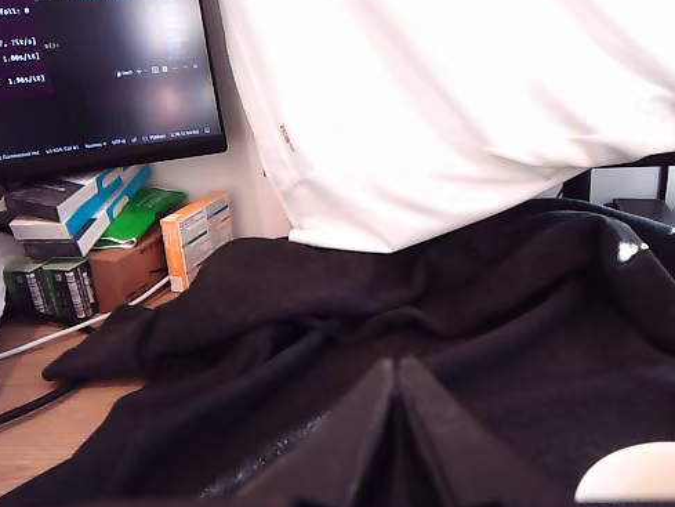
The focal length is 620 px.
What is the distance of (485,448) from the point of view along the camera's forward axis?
0.299 feet

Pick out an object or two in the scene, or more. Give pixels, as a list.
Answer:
- monitor [64, 26]

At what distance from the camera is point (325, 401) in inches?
15.53

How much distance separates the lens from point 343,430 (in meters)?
0.099

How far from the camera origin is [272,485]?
0.084 m

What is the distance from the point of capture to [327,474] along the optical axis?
0.282 ft

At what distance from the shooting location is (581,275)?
0.495 m

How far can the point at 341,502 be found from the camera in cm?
8.0

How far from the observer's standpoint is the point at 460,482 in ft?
0.270
